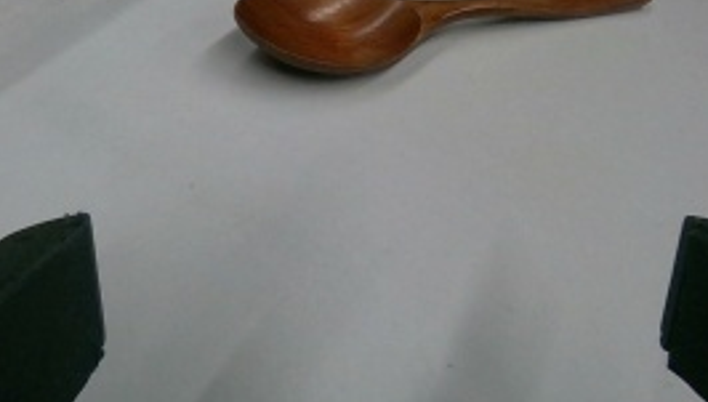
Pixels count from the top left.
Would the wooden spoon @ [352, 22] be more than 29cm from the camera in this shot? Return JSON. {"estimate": false}
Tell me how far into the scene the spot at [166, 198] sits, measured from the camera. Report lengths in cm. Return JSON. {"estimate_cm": 15}
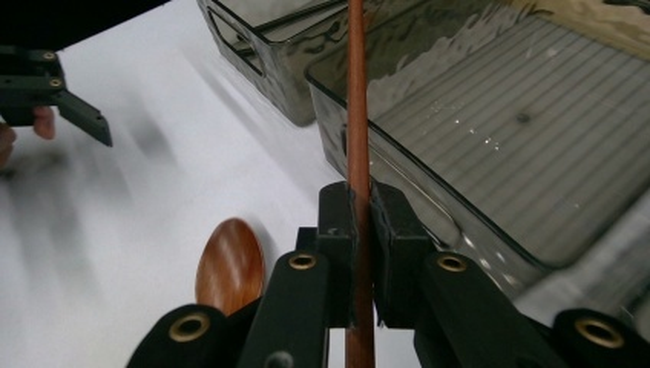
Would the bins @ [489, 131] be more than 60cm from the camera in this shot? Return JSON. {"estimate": false}
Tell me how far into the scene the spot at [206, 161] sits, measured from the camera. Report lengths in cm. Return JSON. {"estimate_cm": 26}
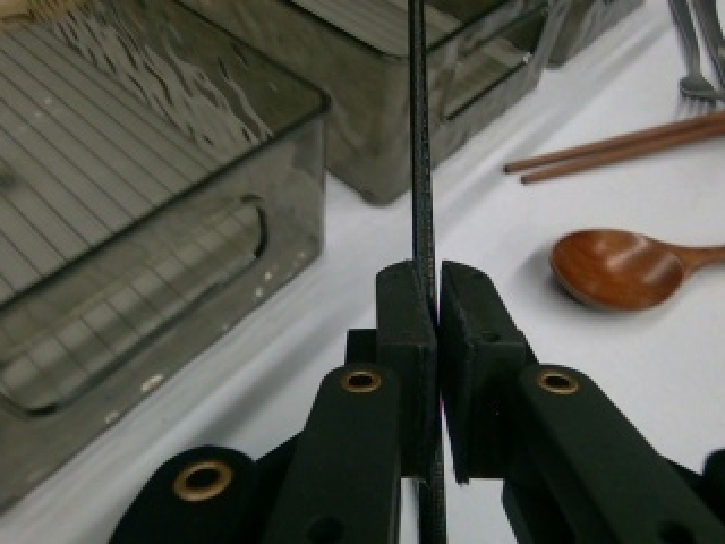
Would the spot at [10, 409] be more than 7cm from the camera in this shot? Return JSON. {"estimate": true}
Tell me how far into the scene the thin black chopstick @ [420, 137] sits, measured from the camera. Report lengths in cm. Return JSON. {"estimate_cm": 13}
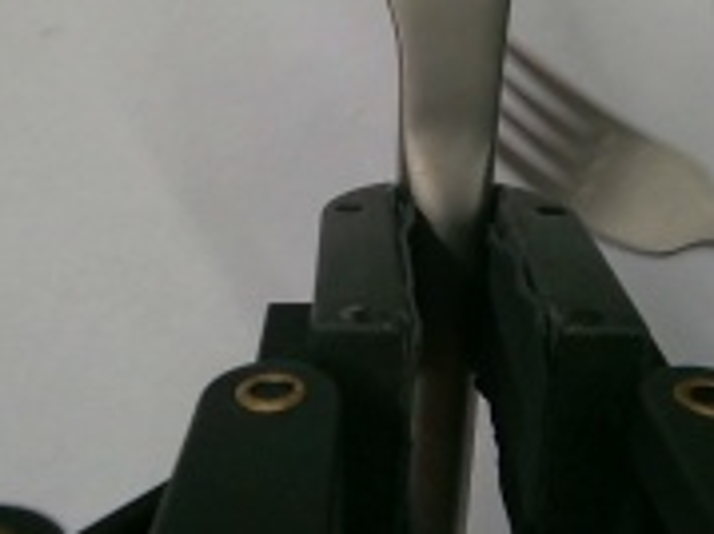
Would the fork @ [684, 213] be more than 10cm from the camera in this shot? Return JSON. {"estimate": true}
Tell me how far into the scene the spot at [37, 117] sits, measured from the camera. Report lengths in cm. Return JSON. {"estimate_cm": 18}
